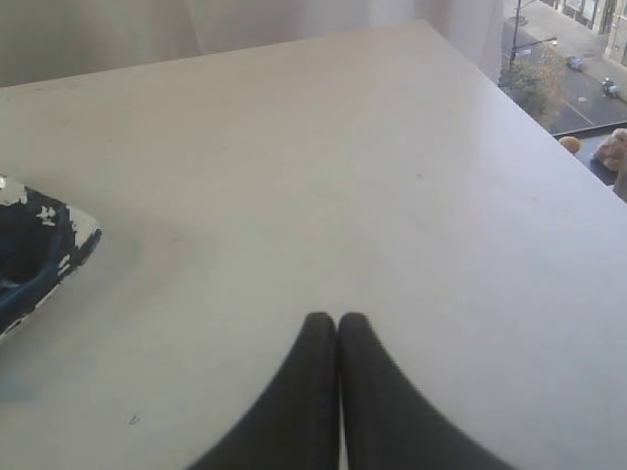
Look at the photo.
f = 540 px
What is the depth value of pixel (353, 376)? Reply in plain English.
Maybe 0.092m.

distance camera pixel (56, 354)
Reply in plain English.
It's roughly 0.331m from the lens.

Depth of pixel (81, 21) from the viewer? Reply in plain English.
0.716m, roughly.

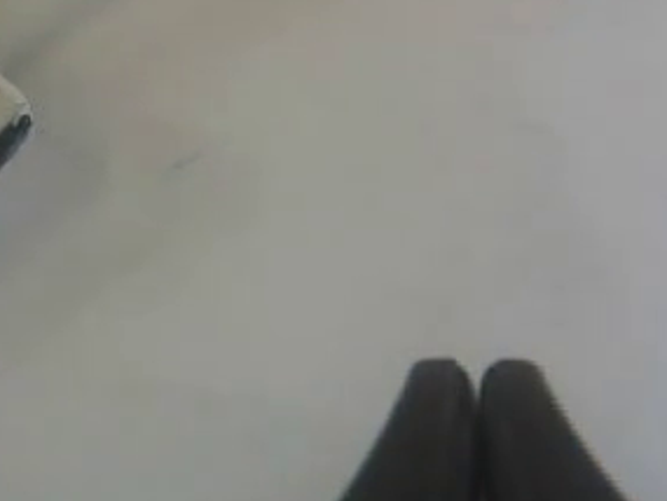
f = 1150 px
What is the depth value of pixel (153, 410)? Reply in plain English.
Maybe 0.321m.

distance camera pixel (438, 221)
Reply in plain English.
It's roughly 0.374m from the lens.

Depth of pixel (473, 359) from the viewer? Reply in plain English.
0.329m, roughly.

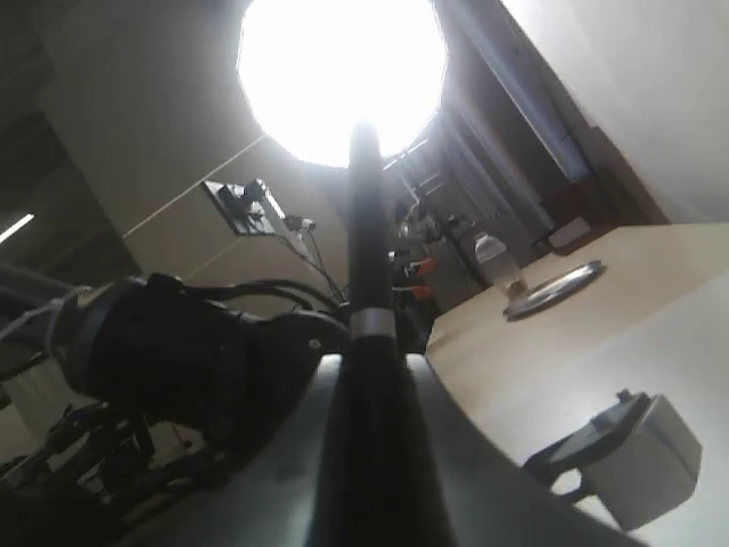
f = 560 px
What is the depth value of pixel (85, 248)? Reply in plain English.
Maybe 3.521m.

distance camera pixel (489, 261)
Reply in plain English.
It's roughly 1.629m from the lens.

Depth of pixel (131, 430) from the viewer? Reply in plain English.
1.337m, roughly.

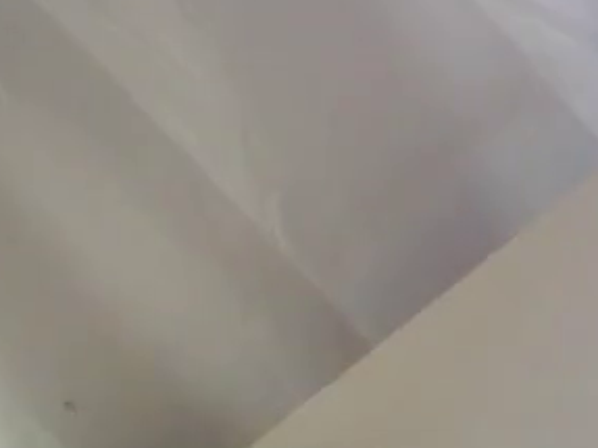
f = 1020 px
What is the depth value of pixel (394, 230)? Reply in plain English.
Maybe 0.831m.

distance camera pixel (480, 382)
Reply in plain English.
It's roughly 0.600m from the lens.

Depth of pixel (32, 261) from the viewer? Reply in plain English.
0.805m, roughly.

